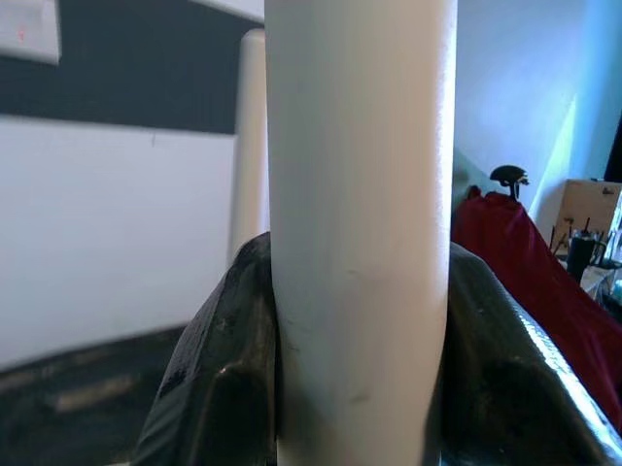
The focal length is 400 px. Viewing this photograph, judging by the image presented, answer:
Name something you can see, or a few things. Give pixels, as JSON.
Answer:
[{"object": "red cloth", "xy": [525, 282]}]

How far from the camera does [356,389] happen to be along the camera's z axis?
62 millimetres

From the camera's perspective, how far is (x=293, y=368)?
6.7cm

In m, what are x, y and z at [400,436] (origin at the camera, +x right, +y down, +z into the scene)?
(0.014, 0.033, 0.063)

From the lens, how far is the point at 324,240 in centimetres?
6.1

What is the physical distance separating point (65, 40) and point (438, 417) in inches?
23.82

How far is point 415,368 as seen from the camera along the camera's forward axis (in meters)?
0.063

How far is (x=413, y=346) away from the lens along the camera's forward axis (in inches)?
2.44

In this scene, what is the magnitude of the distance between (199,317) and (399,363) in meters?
0.033

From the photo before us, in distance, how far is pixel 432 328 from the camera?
63 millimetres

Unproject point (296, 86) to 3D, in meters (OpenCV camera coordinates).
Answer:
(-0.003, -0.023, 0.061)

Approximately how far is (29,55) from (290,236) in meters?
0.573

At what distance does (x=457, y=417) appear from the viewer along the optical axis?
0.062 m

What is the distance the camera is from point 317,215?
0.061 m
